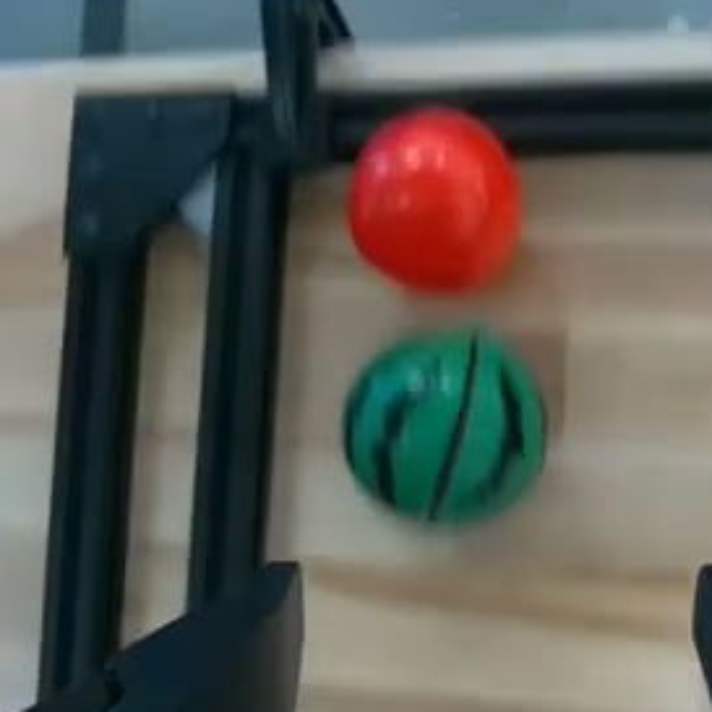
Query: Edge to edge, how wide is the green striped ball at column 449, row 431 in mm? Roughly is fine. Leave out the unit.
Result: 58
Query: Estimate, in the real 3D scene, the distance from the red ball at column 436, row 196 to the green striped ball at column 449, row 431. (Unit: mm) Roughly is fine. Leave out the unit.
Result: 73
Query: For this image, determine the depth of the red ball at column 436, row 196. (Unit: mm) Roughly is fine. Leave out the unit.
Result: 253
